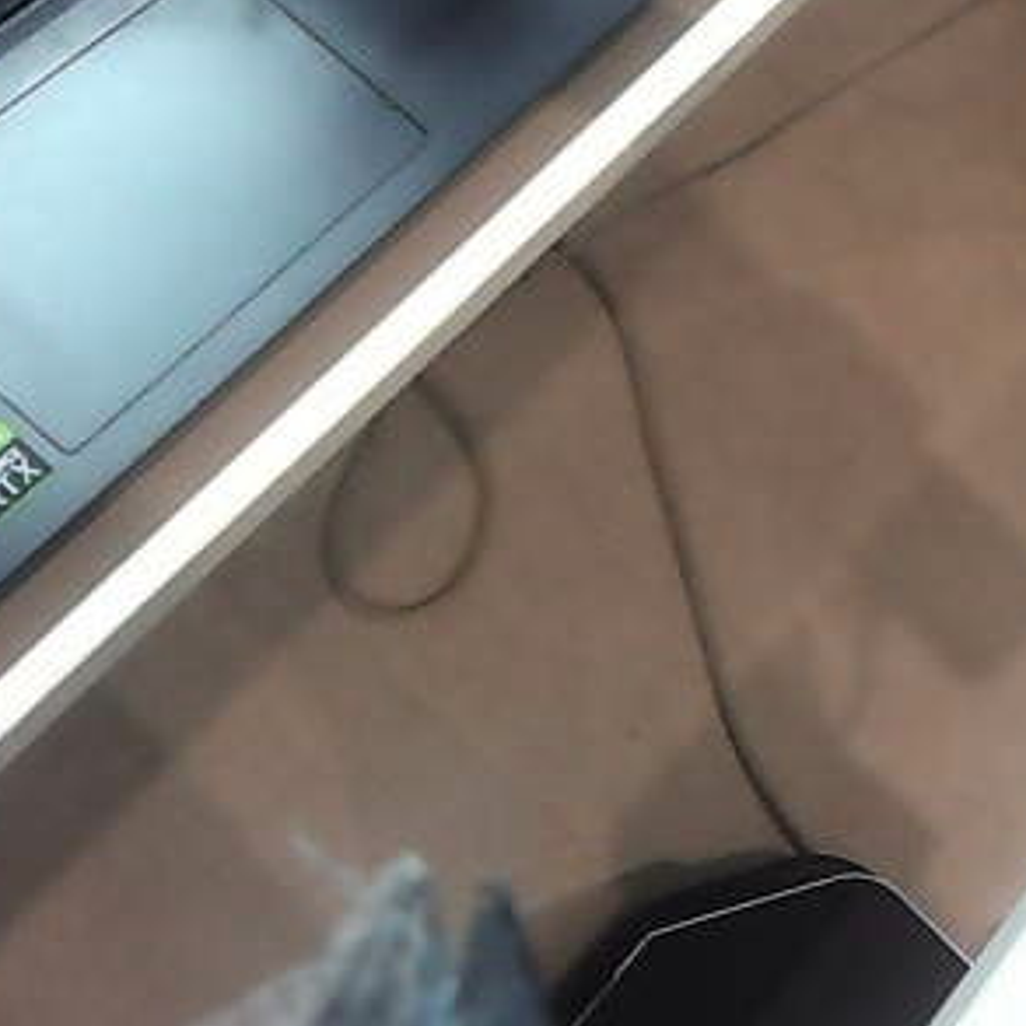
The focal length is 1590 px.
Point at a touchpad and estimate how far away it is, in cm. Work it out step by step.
Pixel: (131, 194)
Edges: (39, 86), (232, 309)
Size in pixels = √((232 − 39)² + (309 − 86)²) = 295 px
Real size ≈ 7.4 cm
Distance = focal length × real size ÷ size in pixels = 1590 × 7.4 ÷ 295 = 39.9 cm
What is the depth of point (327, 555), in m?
1.122
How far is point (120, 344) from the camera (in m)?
0.367
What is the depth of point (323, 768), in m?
1.063
